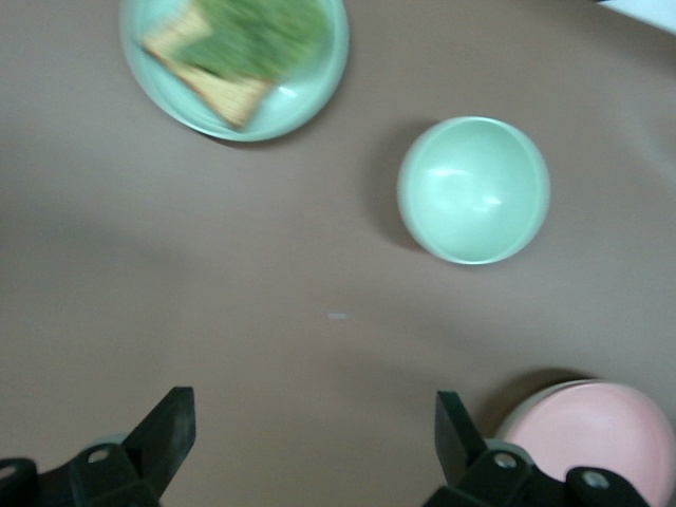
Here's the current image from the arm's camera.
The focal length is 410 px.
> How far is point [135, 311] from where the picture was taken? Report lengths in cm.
41 cm
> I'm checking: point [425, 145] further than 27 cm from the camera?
Yes
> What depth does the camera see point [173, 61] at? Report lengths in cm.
37 cm
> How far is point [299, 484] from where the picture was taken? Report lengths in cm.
44 cm
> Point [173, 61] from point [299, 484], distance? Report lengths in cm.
44 cm
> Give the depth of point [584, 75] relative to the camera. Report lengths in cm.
43 cm
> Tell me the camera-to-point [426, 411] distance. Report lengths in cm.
44 cm
